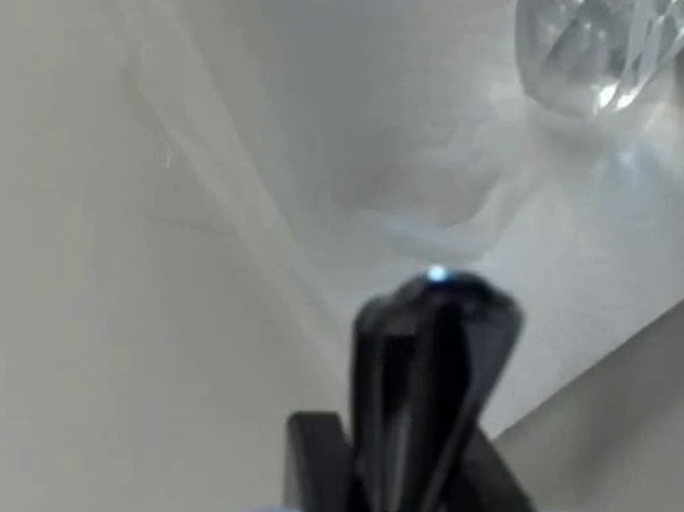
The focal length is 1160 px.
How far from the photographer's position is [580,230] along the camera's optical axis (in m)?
0.342

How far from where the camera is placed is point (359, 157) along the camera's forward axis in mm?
335

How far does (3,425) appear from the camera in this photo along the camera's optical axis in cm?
29.2

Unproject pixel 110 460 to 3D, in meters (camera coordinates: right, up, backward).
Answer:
(-0.060, -0.053, -0.296)

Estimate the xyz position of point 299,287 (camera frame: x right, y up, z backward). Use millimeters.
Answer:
(-12, -9, -323)

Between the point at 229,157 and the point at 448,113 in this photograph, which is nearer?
the point at 229,157

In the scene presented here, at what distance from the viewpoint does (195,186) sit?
12.92 inches

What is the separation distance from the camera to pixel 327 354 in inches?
12.58

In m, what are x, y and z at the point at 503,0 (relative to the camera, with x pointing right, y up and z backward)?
(0.047, 0.075, -0.368)

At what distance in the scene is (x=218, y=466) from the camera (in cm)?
30.3

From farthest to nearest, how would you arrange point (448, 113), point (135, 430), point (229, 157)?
point (448, 113), point (229, 157), point (135, 430)

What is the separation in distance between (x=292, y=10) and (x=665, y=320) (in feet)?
0.453

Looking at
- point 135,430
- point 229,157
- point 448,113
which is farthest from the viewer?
point 448,113

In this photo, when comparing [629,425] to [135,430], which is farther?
[629,425]

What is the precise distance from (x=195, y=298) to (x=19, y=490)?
7.1 centimetres

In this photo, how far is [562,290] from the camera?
1.086ft

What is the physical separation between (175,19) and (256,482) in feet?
0.411

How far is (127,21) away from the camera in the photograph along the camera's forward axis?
0.330 meters

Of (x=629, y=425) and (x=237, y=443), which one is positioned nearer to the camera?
(x=237, y=443)

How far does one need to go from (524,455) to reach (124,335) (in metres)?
0.114

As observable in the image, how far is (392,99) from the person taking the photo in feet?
1.128

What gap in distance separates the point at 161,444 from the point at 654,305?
13.9 cm

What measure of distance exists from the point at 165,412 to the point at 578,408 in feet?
0.378
